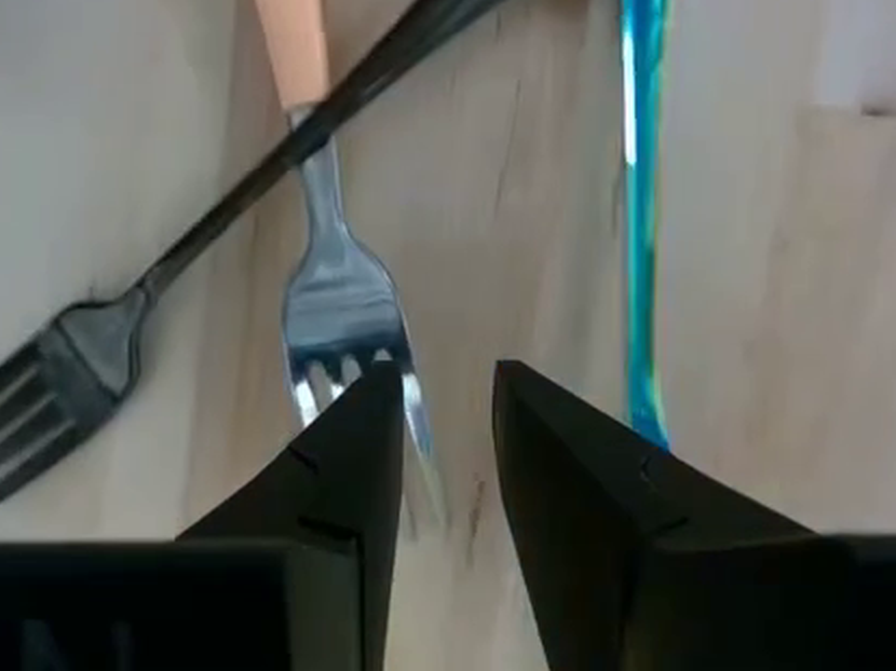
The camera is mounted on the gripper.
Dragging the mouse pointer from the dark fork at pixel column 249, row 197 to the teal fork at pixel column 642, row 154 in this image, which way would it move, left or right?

Right

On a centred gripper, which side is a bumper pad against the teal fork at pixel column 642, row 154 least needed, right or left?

Left

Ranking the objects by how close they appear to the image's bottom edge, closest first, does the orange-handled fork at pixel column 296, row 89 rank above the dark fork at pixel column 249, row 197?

No

